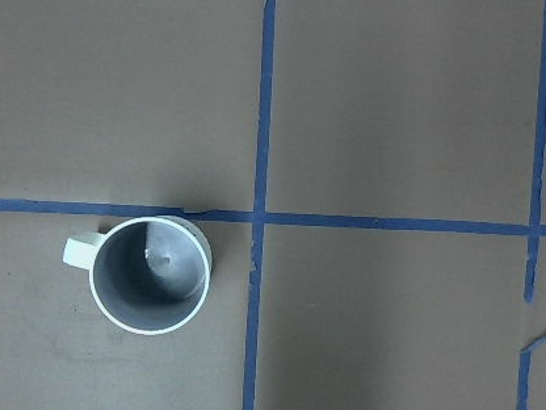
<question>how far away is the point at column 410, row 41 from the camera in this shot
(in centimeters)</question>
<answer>Looks like 52.4 centimeters.</answer>
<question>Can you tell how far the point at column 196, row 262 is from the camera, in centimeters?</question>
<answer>Roughly 52.1 centimeters.</answer>
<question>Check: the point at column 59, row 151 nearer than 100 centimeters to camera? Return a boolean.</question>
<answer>True</answer>
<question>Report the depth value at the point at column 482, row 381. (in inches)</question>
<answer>21.1 inches, roughly.</answer>
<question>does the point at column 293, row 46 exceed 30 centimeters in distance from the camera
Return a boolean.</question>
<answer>True</answer>
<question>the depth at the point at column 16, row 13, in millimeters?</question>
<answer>Around 507 millimeters.</answer>
